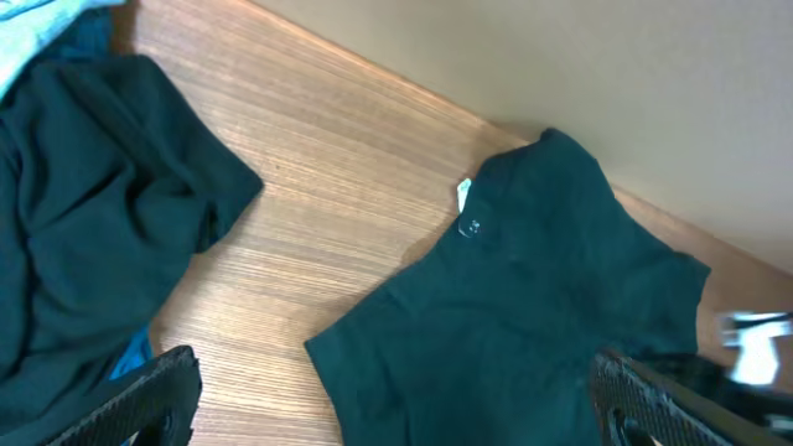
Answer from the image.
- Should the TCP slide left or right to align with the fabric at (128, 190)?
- left
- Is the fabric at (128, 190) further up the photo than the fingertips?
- yes
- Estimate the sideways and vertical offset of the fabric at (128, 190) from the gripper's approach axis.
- 18.6 centimeters to the left, 2.8 centimeters down
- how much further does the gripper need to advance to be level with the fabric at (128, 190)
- approximately 18.7 centimeters
